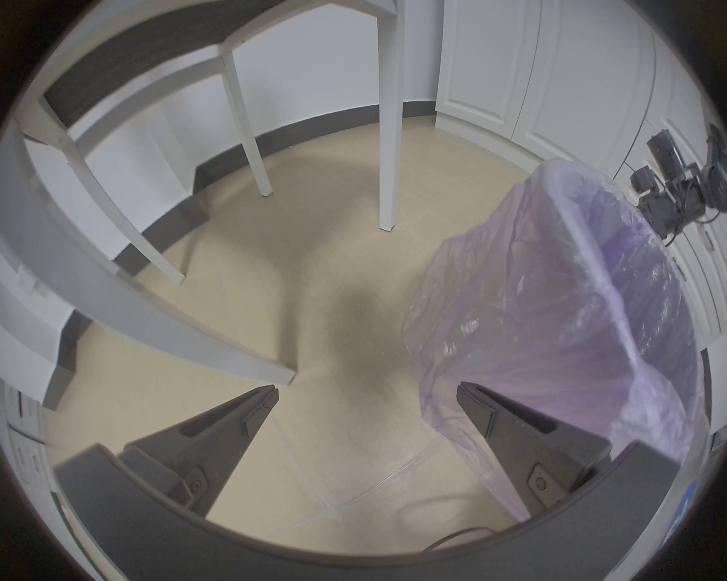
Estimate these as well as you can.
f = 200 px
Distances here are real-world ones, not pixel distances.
So how far is the spot at (205, 258) from the spot at (278, 288)? A rough figure will do.

24 cm

what is distance of the spot at (205, 258) to the camera
A rough figure will do.

39 cm

Answer this for the image: the spot at (290, 356) closer to the camera than the spot at (204, 283)? Return a boolean.

True

